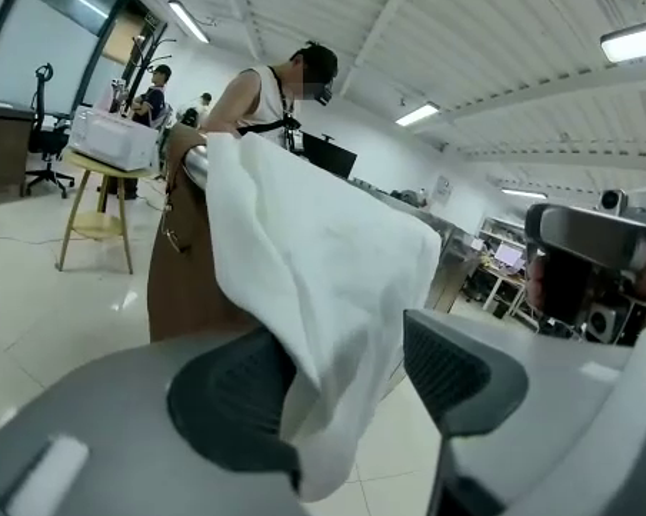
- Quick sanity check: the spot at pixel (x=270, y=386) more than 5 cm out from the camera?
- yes
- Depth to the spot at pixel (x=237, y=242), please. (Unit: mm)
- About 88 mm.
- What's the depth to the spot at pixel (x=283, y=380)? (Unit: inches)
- The spot at pixel (x=283, y=380) sits about 3.6 in away.
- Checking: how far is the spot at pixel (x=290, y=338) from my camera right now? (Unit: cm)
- I'd estimate 8.5 cm.
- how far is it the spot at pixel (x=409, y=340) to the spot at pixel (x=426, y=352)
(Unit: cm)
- That's roughly 1.3 cm.
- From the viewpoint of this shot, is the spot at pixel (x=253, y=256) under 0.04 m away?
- no
